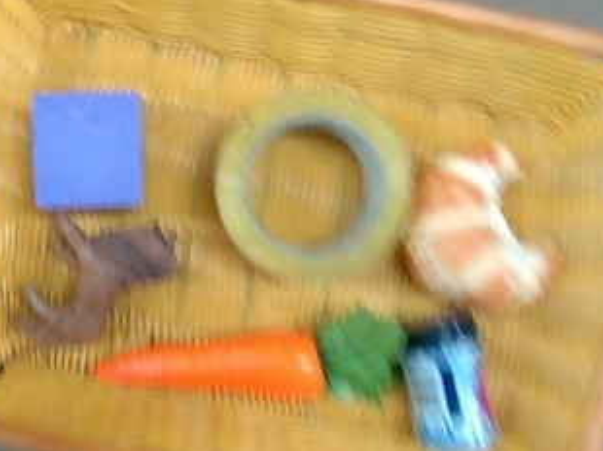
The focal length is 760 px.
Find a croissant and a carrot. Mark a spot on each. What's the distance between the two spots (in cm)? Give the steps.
Croissant: pixel (461, 251), depth ≈ 43.3 cm
Carrot: pixel (255, 364), depth ≈ 45.7 cm
Offset in the image plane ≈ 13.5 cm
Depth offset = 45.7 − 43.3 = 2.4 cm
Distance = √(offset in the image plane² + depth offset²) = √(13.5² + 2.4²) = 13.7 cm
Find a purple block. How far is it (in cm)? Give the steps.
Position in the image: (86, 131)
Edges: (87, 92), (87, 208)
Span in the image = 208 − 92 = 116 px
Physical span ≈ 6.4 cm
Distance from the camera = focal length × physical span ÷ span in the image = 760 × 6.4 ÷ 116 = 41.9 cm
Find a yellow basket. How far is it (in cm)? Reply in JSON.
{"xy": [61, 10], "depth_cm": 44.7}
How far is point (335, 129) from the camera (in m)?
0.43
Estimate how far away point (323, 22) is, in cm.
42.3
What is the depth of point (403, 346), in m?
0.45
